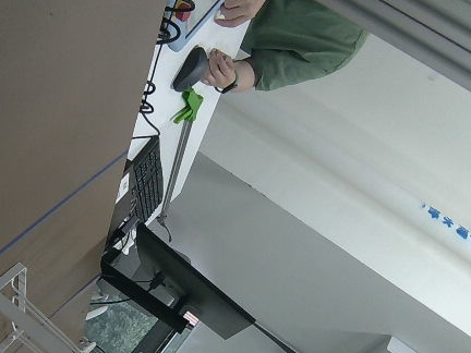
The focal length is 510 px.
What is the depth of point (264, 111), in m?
2.585
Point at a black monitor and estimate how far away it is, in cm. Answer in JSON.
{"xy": [195, 294], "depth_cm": 117.6}
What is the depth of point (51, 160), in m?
0.634
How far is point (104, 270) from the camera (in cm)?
130.6
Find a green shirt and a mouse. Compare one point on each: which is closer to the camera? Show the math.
Green shirt: pixel (298, 40), depth ≈ 140.1 cm
Mouse: pixel (195, 64), depth ≈ 110.3 cm
Depths: 110.3 < 140.1
Closer: mouse
